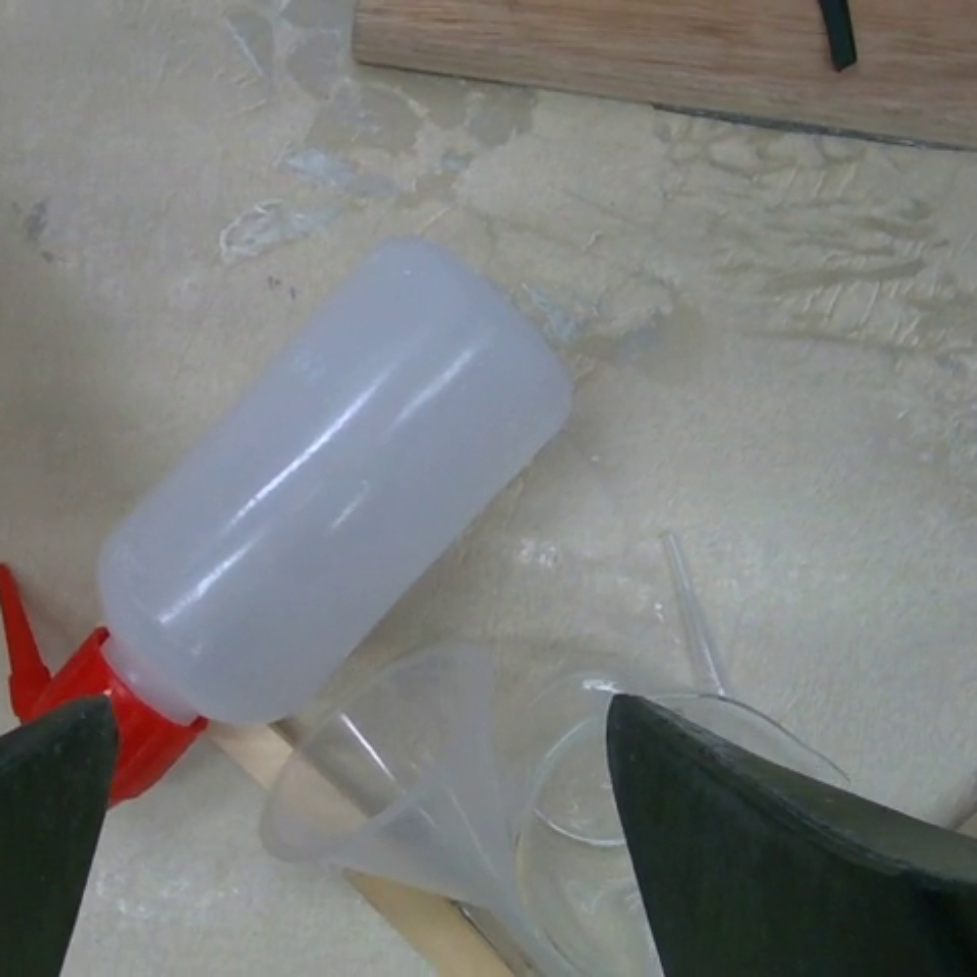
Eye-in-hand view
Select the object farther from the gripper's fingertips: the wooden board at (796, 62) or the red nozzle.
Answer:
The wooden board
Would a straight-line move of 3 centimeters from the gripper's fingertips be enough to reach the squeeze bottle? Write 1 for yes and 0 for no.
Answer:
0
